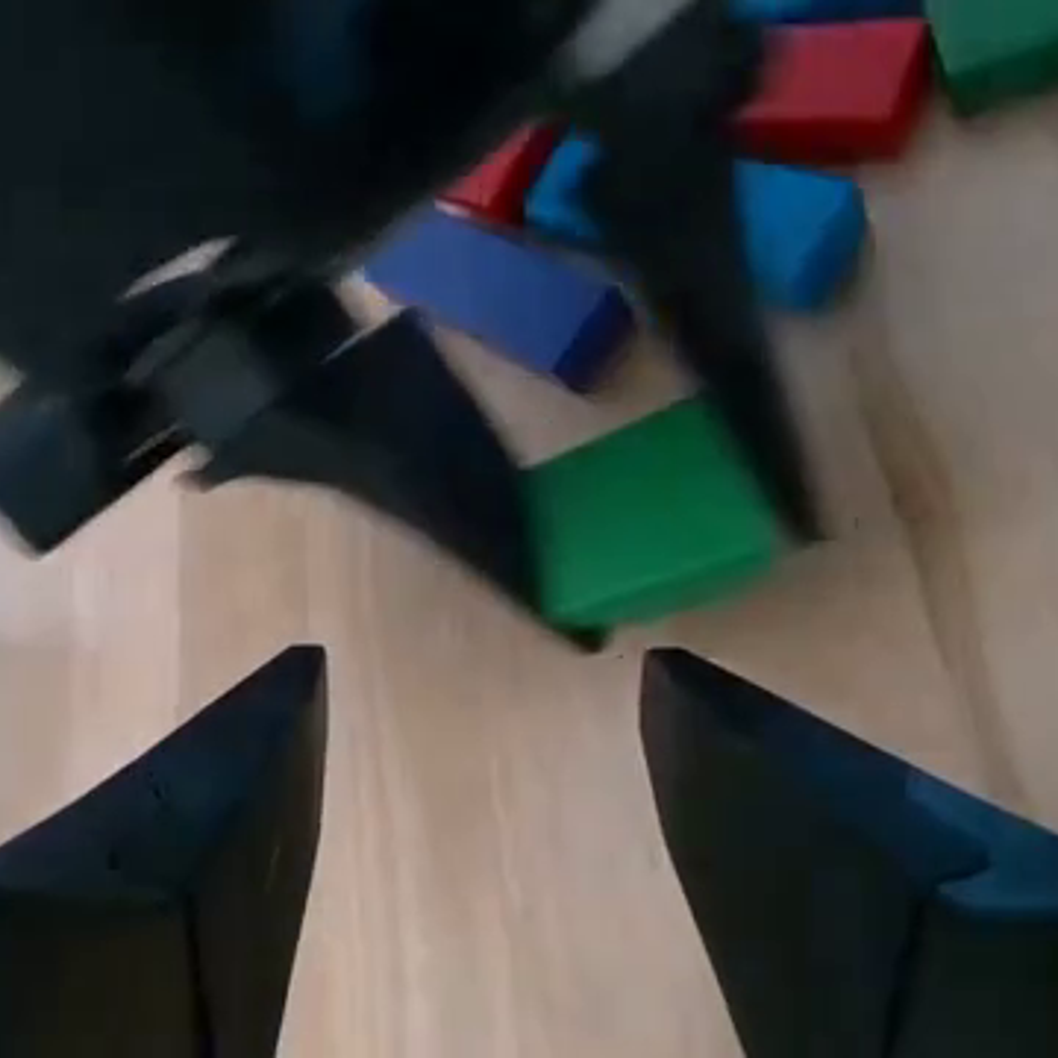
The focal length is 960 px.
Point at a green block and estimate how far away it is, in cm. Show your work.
Pixel: (653, 515)
Opposite edges: (542, 569), (751, 476)
Size in pixels = sqrt((751 - 542)**2 + (569 - 476)**2) = 229 px
Actual size ~ 3.9 cm
Distance = focal length * actual size / size in pixels = 960 * 3.9 / 229 = 16.3 cm
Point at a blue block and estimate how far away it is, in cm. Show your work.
Pixel: (489, 283)
Opposite edges: (477, 335), (521, 245)
Size in pixels = sqrt((521 - 477)**2 + (335 - 245)**2) = 100 px
Actual size ~ 2.5 cm
Distance = focal length * actual size / size in pixels = 960 * 2.5 / 100 = 24.0 cm
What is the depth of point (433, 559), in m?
0.24
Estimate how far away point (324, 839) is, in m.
0.23
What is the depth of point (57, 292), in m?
0.10
